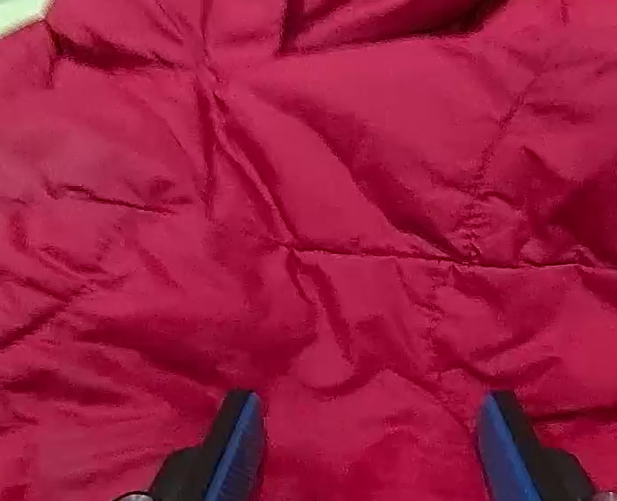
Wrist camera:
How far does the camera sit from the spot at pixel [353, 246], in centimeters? 14.0 centimeters
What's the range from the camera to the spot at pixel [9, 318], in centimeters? 13.5 centimeters
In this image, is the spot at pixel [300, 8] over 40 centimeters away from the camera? no
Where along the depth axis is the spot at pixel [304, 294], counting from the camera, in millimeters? 139 millimeters
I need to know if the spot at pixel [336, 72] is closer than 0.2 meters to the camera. yes
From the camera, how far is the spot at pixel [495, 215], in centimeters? 12.9 centimeters
